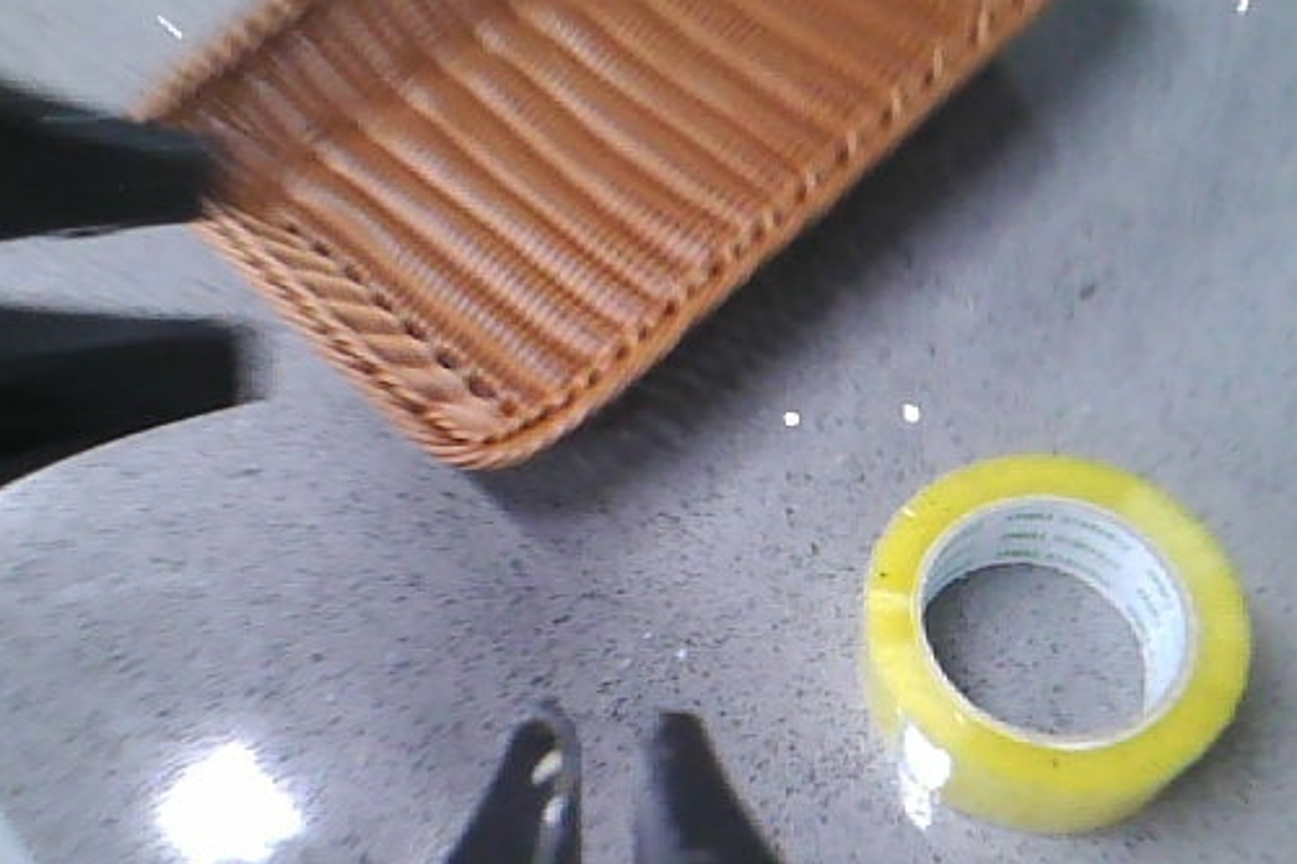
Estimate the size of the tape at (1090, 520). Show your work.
Physical span: about 11.4 cm
Edge pixels: (1057, 457), (1057, 831)
Span in pixels = 831 - 457 = 374 px
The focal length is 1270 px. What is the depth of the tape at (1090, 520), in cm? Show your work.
Distance from the camera = focal length * physical span / span in pixels = 1270 * 11.4 / 374 = 38.7 cm
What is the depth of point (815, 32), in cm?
54.1
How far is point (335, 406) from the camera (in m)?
0.508
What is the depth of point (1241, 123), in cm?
50.2
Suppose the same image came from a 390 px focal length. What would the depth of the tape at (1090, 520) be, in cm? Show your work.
Distance from the camera = focal length * physical span / span in pixels = 390 * 11.4 / 374 = 11.9 cm
